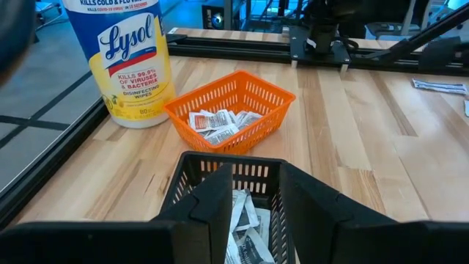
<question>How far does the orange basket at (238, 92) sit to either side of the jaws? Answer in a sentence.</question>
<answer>Centering the tool tip on the orange basket at (238, 92) calls for a sideways translation of 0.7 cm to the left.</answer>
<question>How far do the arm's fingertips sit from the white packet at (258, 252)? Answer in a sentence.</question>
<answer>The white packet at (258, 252) is located 14.4 cm from the end effector's fingertips.</answer>
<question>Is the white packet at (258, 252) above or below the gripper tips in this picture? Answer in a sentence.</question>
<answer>In the picture, the white packet at (258, 252) is below the gripper tips.</answer>
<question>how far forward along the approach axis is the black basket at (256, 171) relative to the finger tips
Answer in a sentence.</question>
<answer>Along the gripper's pointing direction, the black basket at (256, 171) lies ahead of the fingertips by 13.3 cm.</answer>
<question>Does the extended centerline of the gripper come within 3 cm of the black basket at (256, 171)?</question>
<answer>nope</answer>
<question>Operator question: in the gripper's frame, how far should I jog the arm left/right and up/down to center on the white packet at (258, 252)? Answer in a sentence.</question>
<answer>Aligning the claw with the white packet at (258, 252) in the gripper's own frame takes 1.0 cm to the right and 12.3 cm down.</answer>
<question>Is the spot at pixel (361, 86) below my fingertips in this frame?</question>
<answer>Nope.</answer>
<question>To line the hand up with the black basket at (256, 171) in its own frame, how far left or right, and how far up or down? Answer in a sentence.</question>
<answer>The in-plane displacement from the gripper axis to the black basket at (256, 171) amounts to 1.2 cm to the right and 7.1 cm down.</answer>
